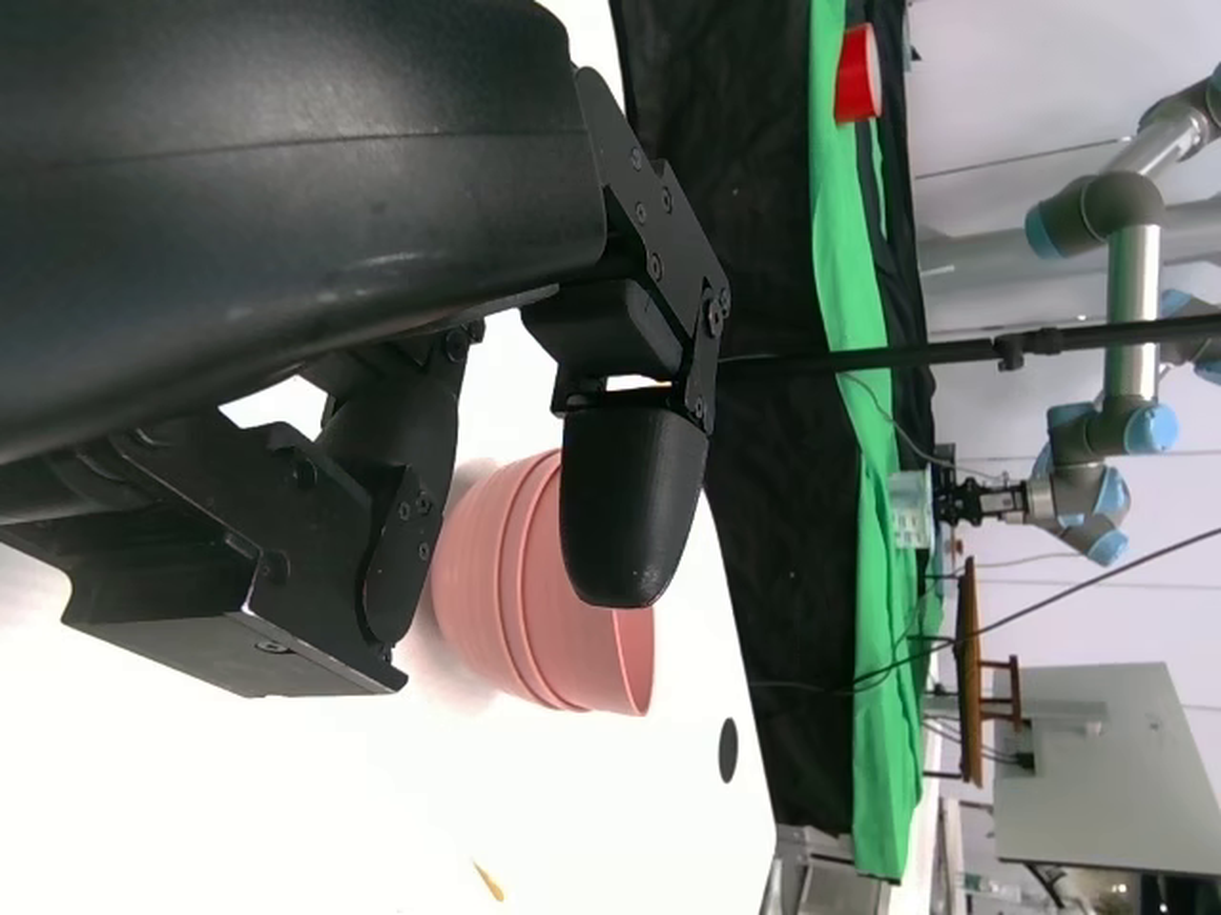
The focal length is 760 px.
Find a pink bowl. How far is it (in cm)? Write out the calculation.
Pixel: (464, 563)
Edges: (485, 678), (490, 478)
Size in pixels = √((490 - 485)² + (678 - 478)²) = 200 px
True size ≈ 8.7 cm
Depth = focal length × true size / size in pixels = 760 × 8.7 / 200 = 33.1 cm
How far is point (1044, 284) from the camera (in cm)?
214.4
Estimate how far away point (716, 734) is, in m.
0.68
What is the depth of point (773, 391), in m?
0.99
